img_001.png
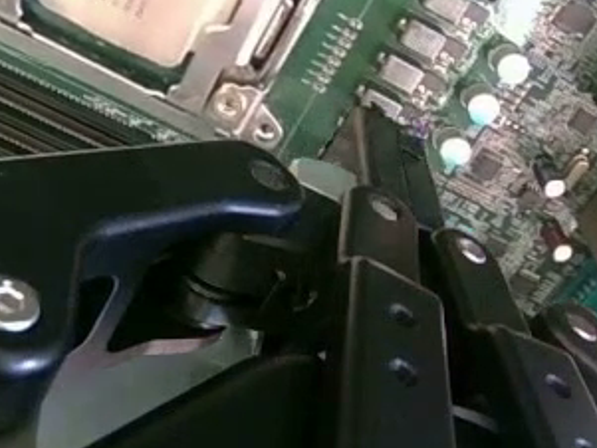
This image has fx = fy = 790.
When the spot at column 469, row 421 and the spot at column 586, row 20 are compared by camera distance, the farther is the spot at column 586, row 20.
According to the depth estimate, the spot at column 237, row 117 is twenty centimetres from the camera.
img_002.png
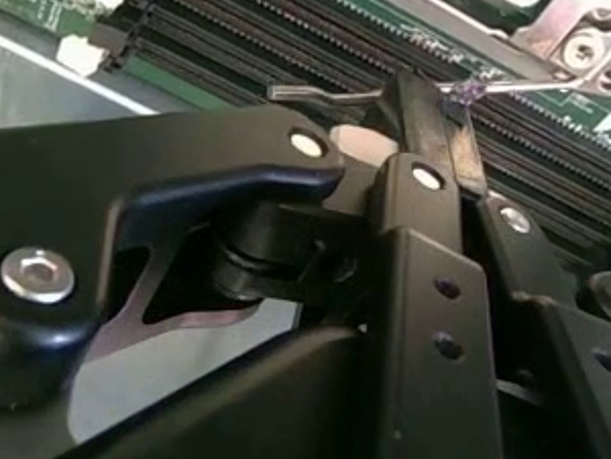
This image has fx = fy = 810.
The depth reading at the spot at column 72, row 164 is nine centimetres.
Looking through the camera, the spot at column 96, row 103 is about nineteen centimetres away.
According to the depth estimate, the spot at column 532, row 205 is twenty centimetres from the camera.
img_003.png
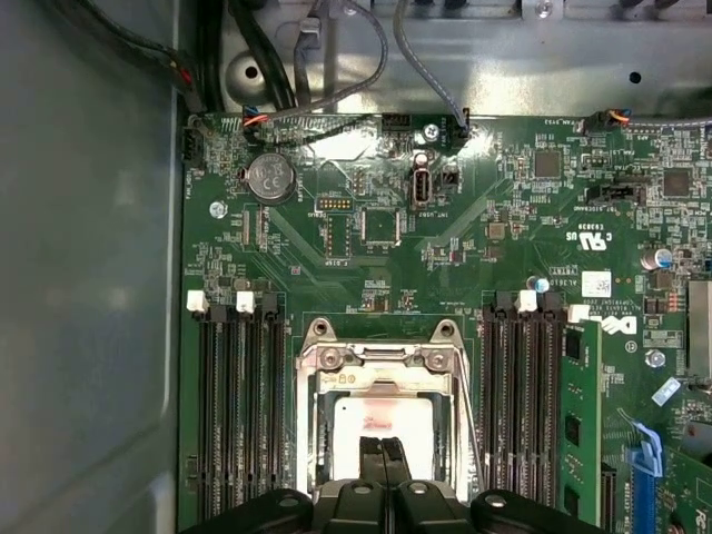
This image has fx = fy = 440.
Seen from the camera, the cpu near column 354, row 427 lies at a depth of nineteen centimetres.
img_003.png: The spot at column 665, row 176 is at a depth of nineteen centimetres.
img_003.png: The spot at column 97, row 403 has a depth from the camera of fourteen centimetres.
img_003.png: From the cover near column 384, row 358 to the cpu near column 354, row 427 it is three centimetres.
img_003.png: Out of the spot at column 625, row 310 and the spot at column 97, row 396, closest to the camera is the spot at column 97, row 396.
